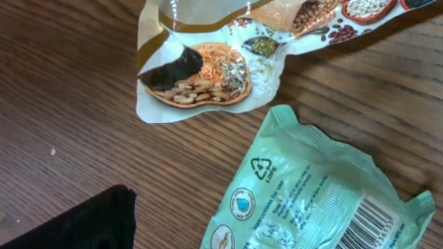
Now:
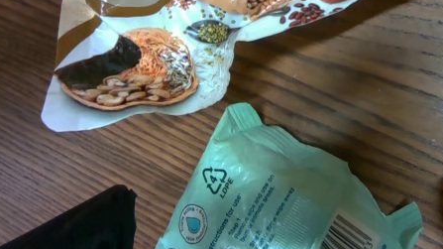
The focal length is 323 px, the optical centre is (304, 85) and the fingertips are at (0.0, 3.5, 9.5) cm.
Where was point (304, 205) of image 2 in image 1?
[336, 189]
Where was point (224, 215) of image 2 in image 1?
[269, 197]
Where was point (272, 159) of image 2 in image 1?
[308, 151]
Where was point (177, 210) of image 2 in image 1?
[228, 193]
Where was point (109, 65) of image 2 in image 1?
[176, 72]
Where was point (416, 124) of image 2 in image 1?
[430, 125]
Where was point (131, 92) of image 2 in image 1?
[198, 94]
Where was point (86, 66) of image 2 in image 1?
[160, 72]
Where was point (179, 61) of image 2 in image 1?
[237, 69]
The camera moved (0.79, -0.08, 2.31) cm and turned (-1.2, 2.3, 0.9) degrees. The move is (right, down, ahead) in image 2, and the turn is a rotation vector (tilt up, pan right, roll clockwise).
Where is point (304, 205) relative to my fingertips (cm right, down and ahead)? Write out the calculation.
Same point in image 1: (336, 189)
Lens distortion: small
Without the rotation = (336, 189) rotated by (1.2, -2.3, -0.9) degrees = (324, 181)
Shift in y = 181 - 205 = -24 px
Pixels from centre = 181 - 85 = 96 px
Depth = (focal length * move down - pixels from centre * move ahead) / shift = (323 * (-0.08) - 96 * 2.31) / (-24) = (-25.84 - 221.76) / (-24) = -247.6 / (-24) = 10.3 cm
Right of the camera = (x - centre x) * depth / focal length = (304 - 304) * 10.3 / 323 = 0.0 cm
Down from the camera = (y - centre y) * depth / focal length = (205 - 85) * 10.3 / 323 = 3.8 cm
From the fingertips = (right, down, depth) - fingertips = (0.0, 3.8, 10.3) - (0.0, 3.5, 9.5) = (0.0, 0.3, 0.8) cm
Between the fingers? maybe
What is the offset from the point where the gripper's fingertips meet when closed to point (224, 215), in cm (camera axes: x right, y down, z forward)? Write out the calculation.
Same point in image 1: (269, 197)
Lens distortion: small
Without the rotation = (269, 197) rotated by (1.2, -2.3, -0.9) degrees = (258, 191)
Shift in x = 258 - 224 = 34 px
Pixels from centre = 258 - 304 = -46 px
Depth = (focal length * move right - pixels from centre * move ahead) / shift = (323 * 0.79 - (-46) * 2.31) / 34 = (255.17 - (-106.26)) / 34 = 361.43 / 34 = 10.6 cm
Right of the camera = (x - centre x) * depth / focal length = (224 - 304) * 10.6 / 323 = -2.6 cm
Down from the camera = (y - centre y) * depth / focal length = (215 - 85) * 10.6 / 323 = 4.3 cm
From the fingertips = (right, down, depth) - fingertips = (-2.6, 4.3, 10.6) - (0.0, 3.5, 9.5) = (-2.6, 0.8, 1.1) cm
Between the fingers? maybe
